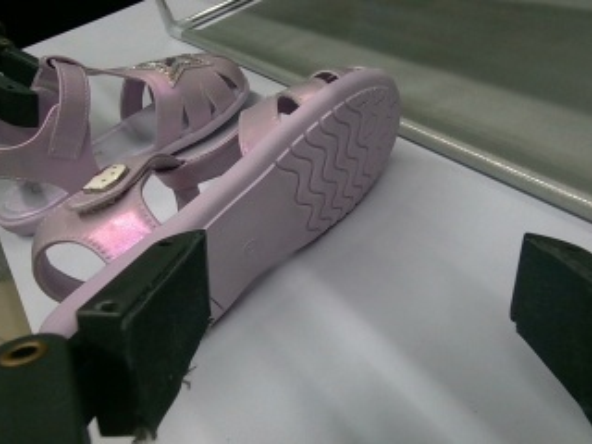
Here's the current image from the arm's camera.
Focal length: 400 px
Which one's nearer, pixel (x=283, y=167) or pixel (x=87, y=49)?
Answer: Pixel (x=283, y=167).
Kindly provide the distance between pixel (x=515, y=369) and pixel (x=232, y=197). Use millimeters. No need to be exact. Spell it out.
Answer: One hundred fifteen millimetres.
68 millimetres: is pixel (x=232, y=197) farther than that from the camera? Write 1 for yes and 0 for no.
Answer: 1
